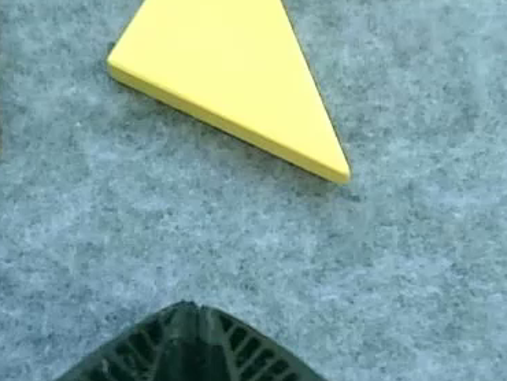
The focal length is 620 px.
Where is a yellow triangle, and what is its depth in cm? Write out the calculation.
Position in the image: (208, 45)
Edge pixels: (137, 89), (291, 27)
Size in the image = √((291 − 137)² + (89 − 27)²) = 166 px
Physical size ≈ 4.4 cm
Distance = focal length × physical size ÷ size in the image = 620 × 4.4 ÷ 166 = 16.4 cm
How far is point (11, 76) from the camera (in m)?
0.166
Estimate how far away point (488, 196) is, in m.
0.160
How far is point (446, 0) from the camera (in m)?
0.177
